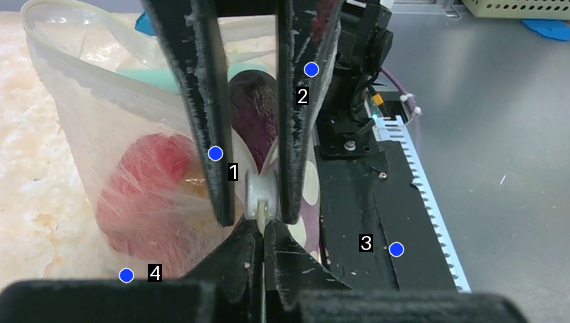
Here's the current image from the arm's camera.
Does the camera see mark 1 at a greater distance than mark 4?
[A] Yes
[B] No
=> B
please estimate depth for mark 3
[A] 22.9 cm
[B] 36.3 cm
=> B
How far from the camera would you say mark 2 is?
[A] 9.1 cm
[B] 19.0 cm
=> A
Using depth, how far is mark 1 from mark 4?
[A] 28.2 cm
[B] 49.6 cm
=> A
